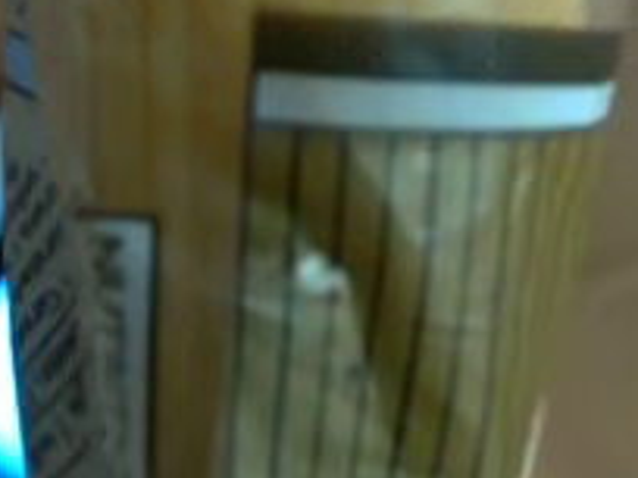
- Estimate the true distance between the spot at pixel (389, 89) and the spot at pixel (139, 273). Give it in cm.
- Roughly 2 cm
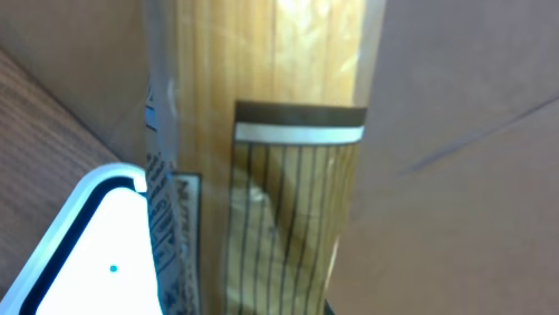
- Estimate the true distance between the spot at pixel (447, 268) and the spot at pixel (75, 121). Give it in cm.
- Roughly 29 cm
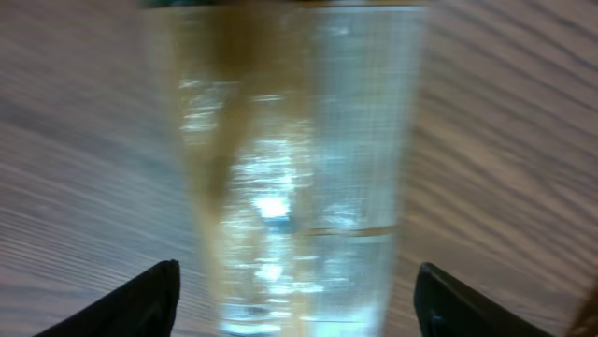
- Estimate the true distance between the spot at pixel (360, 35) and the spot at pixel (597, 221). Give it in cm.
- Roughly 17 cm
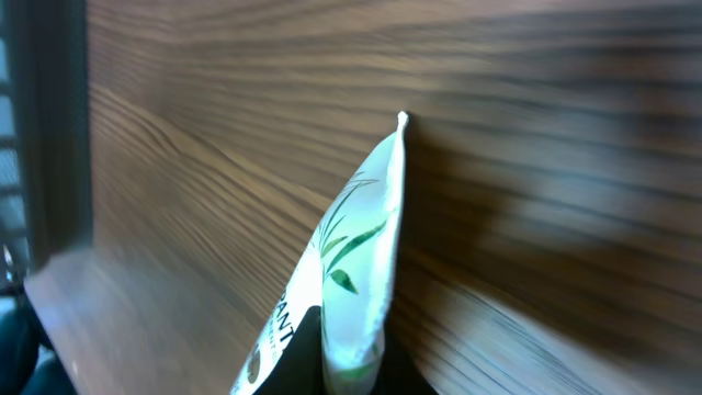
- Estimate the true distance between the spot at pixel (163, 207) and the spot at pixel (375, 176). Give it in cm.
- Roughly 16 cm
